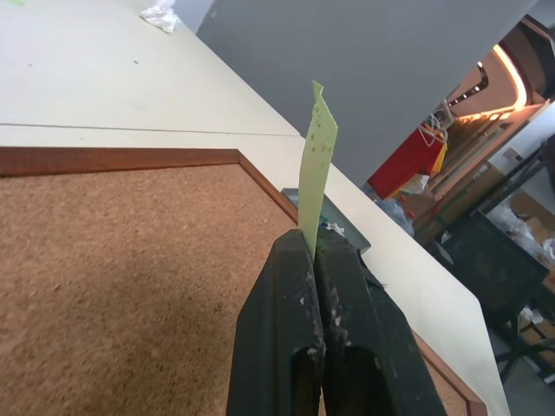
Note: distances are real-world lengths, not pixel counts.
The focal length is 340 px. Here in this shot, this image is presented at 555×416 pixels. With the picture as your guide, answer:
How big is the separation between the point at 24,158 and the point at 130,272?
0.243 feet

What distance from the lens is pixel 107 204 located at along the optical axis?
0.559ft

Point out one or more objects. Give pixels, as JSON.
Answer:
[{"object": "green note", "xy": [316, 164]}, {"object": "dark-grey tray", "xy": [351, 237]}]

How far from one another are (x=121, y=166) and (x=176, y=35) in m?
0.459

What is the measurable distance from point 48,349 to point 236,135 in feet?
0.971

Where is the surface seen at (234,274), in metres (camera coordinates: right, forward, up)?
(-0.024, 0.192, -0.036)

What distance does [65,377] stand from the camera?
106mm

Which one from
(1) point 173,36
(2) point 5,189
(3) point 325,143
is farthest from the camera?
(1) point 173,36

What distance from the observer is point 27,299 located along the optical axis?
0.379 feet

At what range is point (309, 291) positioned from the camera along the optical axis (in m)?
0.065

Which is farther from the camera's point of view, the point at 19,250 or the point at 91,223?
the point at 91,223

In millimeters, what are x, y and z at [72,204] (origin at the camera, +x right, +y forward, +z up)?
(-95, 157, 3)

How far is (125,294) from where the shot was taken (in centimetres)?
14.0

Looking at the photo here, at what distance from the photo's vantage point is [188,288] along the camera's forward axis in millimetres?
163

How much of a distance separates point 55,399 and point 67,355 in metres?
0.014

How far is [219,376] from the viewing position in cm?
13.9

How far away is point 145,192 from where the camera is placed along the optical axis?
0.646ft

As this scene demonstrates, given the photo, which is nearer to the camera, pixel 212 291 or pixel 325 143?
pixel 325 143
